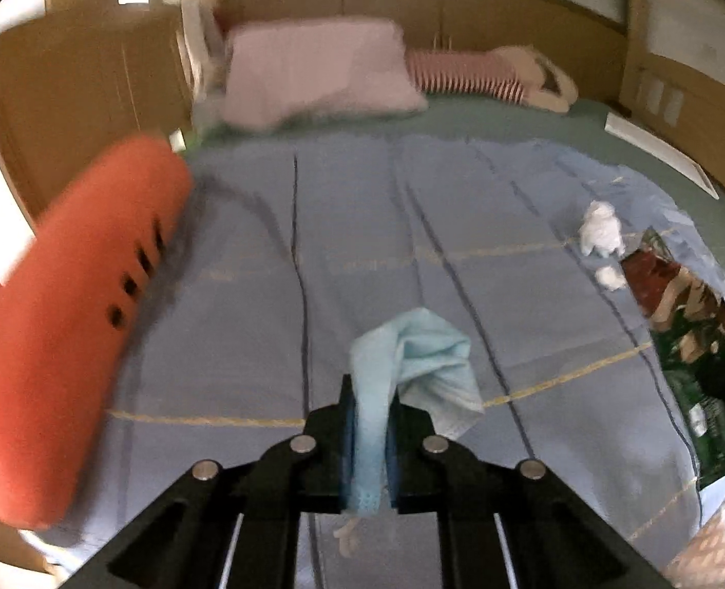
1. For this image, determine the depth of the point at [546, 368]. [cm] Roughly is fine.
Its depth is about 22 cm.
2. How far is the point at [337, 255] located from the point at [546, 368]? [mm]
Around 223 mm.
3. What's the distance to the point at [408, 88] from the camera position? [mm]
I'd estimate 658 mm.
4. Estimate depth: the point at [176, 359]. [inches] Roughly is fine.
About 9 in from the camera.
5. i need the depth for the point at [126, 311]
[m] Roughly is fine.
About 0.23 m.
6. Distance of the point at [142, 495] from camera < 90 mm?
no
